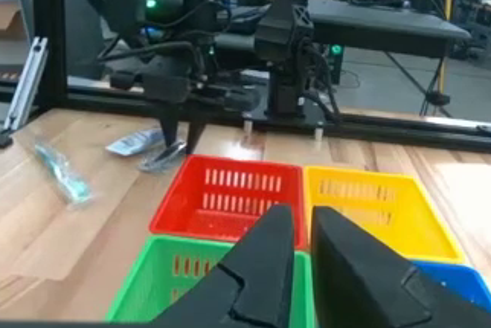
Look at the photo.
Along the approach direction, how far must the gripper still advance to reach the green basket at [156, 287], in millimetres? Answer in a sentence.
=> Measured along the approach axis, the fingertips are short of the green basket at [156, 287] by 181 millimeters.
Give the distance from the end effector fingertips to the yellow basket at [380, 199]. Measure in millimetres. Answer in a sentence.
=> From the end effector fingertips to the yellow basket at [380, 199] it is 397 millimeters.
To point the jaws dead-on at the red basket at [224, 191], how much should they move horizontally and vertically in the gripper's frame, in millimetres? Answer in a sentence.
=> In the end effector's frame, pointing the fingers straight at the red basket at [224, 191] calls for a shift of 51 millimeters to the left and 165 millimeters down.
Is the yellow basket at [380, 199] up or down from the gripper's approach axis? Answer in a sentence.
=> To aim directly at the yellow basket at [380, 199], the end effector must shift, in its own frame, down.
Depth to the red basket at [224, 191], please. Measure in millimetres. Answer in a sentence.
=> By my estimate, the red basket at [224, 191] is 489 millimeters from the camera.
